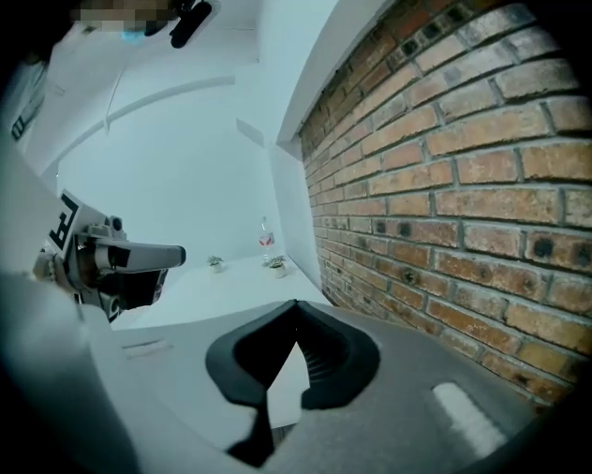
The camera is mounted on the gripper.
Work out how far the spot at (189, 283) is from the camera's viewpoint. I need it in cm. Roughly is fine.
Close to 56 centimeters.

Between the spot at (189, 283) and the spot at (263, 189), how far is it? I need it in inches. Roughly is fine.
I get 26 inches.

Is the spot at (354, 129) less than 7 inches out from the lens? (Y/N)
N

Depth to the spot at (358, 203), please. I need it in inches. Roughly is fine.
Estimated at 17 inches.

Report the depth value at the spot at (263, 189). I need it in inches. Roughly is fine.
Its depth is about 33 inches.

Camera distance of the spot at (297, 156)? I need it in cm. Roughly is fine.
Somewhere near 78 centimeters.

